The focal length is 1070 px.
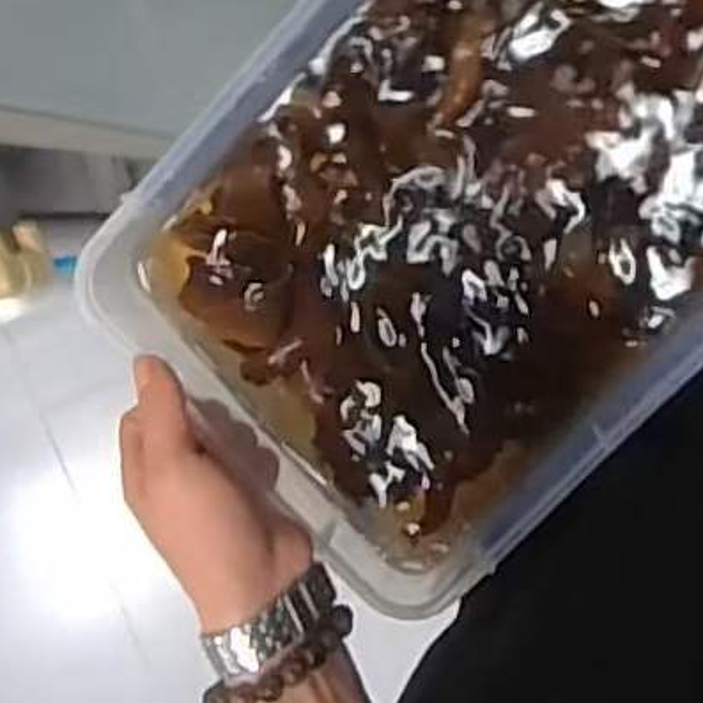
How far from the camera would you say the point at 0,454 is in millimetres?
2260

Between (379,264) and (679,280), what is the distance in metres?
0.152

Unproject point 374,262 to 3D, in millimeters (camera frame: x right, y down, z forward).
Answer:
(12, -46, 549)

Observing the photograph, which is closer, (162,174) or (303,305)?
(162,174)

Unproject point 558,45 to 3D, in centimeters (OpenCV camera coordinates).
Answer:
(10.2, -15.0, 51.1)

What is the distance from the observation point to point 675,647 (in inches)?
28.37

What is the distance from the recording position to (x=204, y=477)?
480 mm

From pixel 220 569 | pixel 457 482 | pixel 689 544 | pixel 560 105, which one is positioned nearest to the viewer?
pixel 220 569

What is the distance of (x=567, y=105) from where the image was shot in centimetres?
52.2

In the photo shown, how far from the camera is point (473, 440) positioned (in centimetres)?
57.0

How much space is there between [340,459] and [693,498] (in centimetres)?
27.7

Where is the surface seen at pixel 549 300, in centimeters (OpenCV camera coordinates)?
(10.4, -2.7, 55.4)

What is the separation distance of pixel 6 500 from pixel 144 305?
189.6cm

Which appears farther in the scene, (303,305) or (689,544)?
(689,544)

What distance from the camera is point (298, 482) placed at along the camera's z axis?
1.851 feet

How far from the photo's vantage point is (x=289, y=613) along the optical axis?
483 millimetres

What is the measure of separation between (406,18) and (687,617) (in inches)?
17.59

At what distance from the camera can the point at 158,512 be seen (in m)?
0.479

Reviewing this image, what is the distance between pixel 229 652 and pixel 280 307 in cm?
17.7

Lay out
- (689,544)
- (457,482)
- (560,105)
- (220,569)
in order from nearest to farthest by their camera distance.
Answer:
(220,569), (560,105), (457,482), (689,544)

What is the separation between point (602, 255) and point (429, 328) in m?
0.097

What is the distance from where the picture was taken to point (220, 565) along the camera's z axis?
1.559 ft
